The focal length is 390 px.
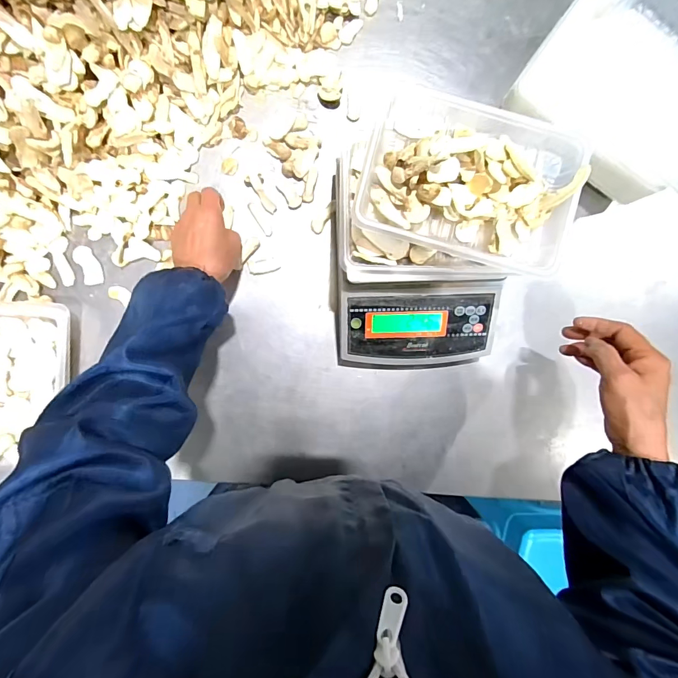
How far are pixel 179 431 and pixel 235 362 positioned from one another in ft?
0.535

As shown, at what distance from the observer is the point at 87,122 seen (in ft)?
1.422

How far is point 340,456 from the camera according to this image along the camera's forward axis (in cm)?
52.8

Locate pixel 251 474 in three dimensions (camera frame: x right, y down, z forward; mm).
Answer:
(-116, 179, 517)

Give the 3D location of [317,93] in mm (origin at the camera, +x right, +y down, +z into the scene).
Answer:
(-28, -322, 505)

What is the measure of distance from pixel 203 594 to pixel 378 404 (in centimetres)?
35.7

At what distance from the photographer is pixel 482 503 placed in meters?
0.983

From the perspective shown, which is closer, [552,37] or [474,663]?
[474,663]

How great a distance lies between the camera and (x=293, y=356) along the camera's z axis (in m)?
0.516

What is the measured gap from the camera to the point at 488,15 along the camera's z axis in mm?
512

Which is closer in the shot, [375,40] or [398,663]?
[398,663]

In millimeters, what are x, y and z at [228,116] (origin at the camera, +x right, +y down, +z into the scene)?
(-142, -287, 498)

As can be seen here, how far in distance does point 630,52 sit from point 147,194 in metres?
0.601

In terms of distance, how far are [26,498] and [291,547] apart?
0.608 ft

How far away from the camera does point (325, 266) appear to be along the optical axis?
51.2 cm

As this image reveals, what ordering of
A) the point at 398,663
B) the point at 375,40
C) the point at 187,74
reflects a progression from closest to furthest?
the point at 398,663 → the point at 187,74 → the point at 375,40

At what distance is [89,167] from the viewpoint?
46.5 centimetres

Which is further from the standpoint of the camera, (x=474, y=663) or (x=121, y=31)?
(x=121, y=31)

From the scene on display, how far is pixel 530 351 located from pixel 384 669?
0.453 m

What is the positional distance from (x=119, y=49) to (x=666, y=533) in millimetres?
693

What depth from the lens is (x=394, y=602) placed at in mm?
185

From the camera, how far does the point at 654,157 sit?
0.456m

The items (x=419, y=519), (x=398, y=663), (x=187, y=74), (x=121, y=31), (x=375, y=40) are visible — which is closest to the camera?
(x=398, y=663)
